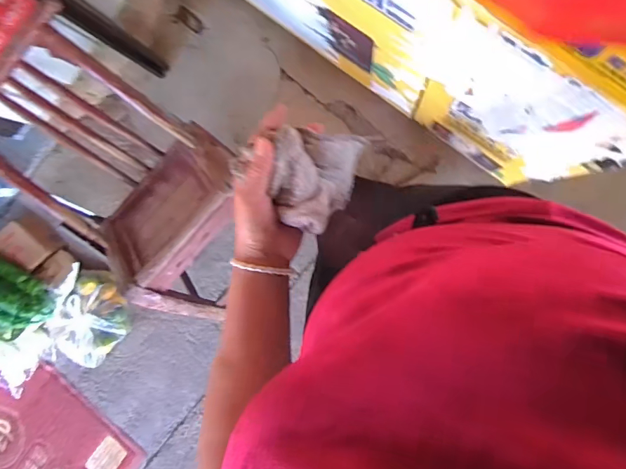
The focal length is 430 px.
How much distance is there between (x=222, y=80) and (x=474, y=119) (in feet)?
2.44

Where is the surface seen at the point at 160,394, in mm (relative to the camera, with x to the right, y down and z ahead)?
(-511, 534, 1442)

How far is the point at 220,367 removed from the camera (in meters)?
0.40

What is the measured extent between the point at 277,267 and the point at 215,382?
123 mm

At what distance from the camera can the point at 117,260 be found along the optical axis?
1.08 metres

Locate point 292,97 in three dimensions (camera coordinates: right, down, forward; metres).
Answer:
(-0.059, -0.406, 1.274)

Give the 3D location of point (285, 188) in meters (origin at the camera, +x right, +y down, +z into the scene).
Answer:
(-0.025, -0.042, 0.391)

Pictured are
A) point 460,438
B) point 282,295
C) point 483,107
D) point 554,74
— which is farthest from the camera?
point 483,107

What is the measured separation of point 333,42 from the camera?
3.300ft

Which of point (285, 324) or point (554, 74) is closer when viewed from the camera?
point (285, 324)

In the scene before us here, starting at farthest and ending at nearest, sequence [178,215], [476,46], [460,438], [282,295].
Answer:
1. [178,215]
2. [476,46]
3. [282,295]
4. [460,438]

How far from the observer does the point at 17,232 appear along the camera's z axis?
1.32 metres

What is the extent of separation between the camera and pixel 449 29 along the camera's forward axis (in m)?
0.62

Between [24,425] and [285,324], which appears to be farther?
[24,425]

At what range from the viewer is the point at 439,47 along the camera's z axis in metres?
0.68

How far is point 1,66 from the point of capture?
3.045 feet

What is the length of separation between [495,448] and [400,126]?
1182mm

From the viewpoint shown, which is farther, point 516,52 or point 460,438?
point 516,52

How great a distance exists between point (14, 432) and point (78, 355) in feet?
1.56

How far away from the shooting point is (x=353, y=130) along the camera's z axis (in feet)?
4.12

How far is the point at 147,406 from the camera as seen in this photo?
1.45 metres

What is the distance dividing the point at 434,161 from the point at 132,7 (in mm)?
965

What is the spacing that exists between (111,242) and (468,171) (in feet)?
3.15
